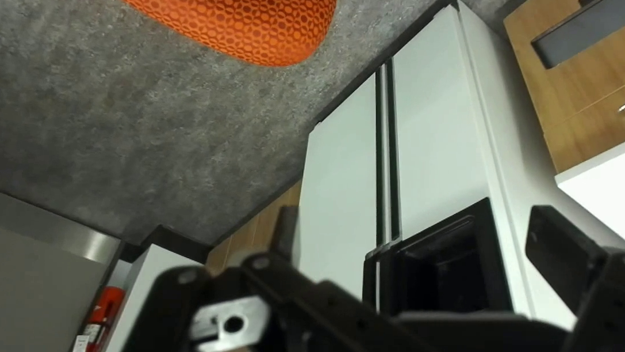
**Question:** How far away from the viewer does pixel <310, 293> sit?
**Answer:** Estimated at 3.8 inches.

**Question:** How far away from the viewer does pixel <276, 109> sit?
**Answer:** Estimated at 82.6 inches.

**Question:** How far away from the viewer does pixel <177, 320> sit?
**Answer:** Estimated at 3.7 inches.

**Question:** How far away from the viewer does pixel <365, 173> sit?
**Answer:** Estimated at 54.4 inches.

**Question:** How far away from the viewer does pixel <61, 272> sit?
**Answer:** Estimated at 107.4 inches.

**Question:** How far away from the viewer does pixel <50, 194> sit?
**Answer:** Estimated at 115.8 inches.

